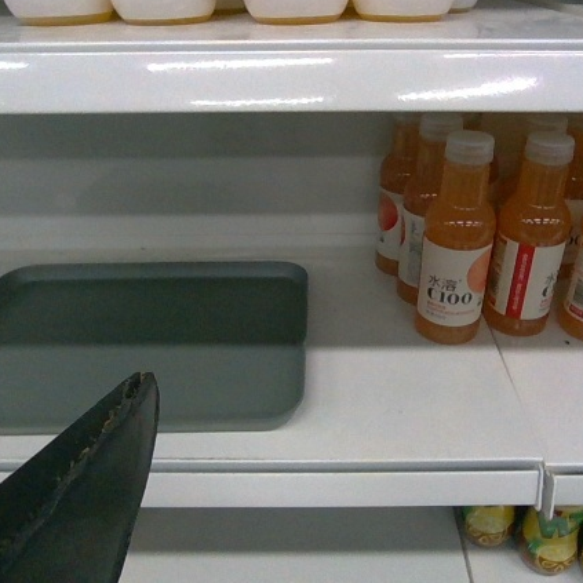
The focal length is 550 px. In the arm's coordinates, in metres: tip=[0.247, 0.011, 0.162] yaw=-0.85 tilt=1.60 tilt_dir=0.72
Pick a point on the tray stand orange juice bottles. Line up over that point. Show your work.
Tray stand orange juice bottles: pixel (455, 254)
Going straight down, the gripper lands: below the image
Offset right in the image ≈ 0.101 m
Offset up in the image ≈ 0.362 m
Image right, in the arm's axes = (cos(yaw), sin(yaw)) = (cos(-0.85), sin(-0.85)) = (0.660, -0.751)
Image up, in the arm's axes = (-sin(yaw), cos(yaw)) = (0.751, 0.660)
Move = offset right · image right + offset up · image up = 0.101 · (0.660, -0.751) + 0.362 · (0.751, 0.660) = (0.339, 0.163) m
New position = tip + move = (0.247, 0.011) + (0.339, 0.163) = (0.586, 0.174) m
Length of the move = √(0.339² + 0.163²) = 0.376 m
Lined up before moving (within 0.02 m)? 0.376 ≥ 0.02, so no
